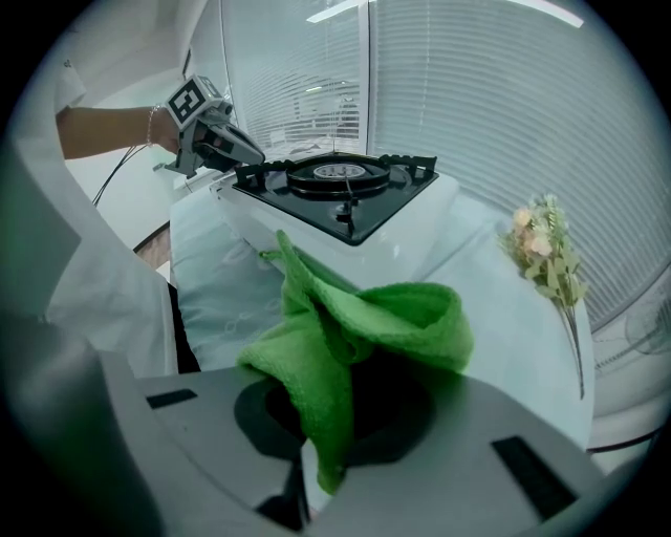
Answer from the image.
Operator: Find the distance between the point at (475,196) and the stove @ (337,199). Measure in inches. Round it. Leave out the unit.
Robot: 18
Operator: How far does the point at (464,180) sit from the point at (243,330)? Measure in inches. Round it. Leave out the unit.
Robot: 23
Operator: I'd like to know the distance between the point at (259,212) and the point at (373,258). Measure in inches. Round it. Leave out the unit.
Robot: 4
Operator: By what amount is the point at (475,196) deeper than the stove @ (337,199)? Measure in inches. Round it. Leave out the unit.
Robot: 8
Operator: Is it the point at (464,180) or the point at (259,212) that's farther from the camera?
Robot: point at (464,180)
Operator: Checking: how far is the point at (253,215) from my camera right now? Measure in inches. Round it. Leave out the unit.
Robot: 5
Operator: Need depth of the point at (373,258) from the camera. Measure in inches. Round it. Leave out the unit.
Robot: 4
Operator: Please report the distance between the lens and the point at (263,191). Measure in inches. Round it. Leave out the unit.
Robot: 6
